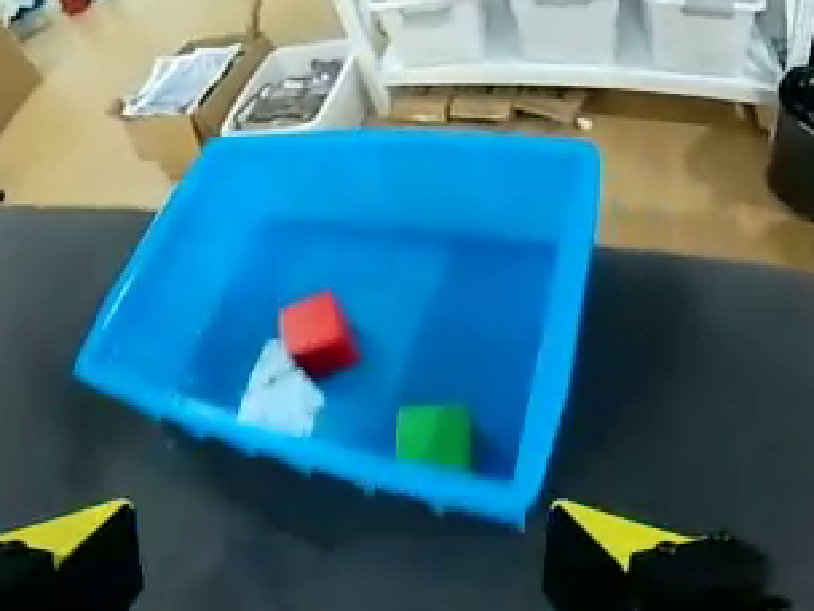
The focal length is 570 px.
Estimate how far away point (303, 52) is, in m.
1.582
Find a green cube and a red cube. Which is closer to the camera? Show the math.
Green cube: pixel (429, 435), depth ≈ 24.5 cm
Red cube: pixel (322, 333), depth ≈ 27.2 cm
Compare the depths: 24.5 < 27.2
Closer to the camera: green cube
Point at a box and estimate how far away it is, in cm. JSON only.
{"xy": [344, 172], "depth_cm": 31.1}
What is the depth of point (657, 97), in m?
1.277
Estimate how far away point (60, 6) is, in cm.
334.0
